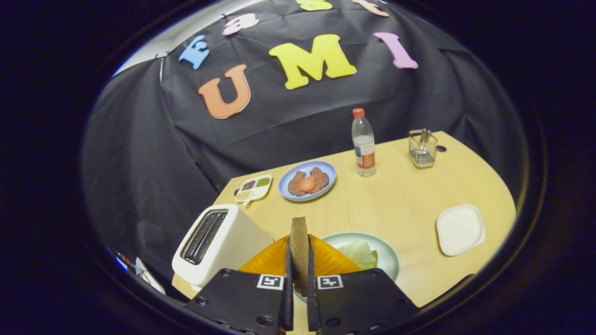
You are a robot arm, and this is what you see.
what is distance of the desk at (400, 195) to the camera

33.7 centimeters

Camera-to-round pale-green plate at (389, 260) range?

18.8 centimeters

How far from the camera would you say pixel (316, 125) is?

70.7 centimeters

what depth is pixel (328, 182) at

47.8 centimeters

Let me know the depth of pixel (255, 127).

72.6 centimeters

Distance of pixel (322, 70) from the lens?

55.1 centimeters

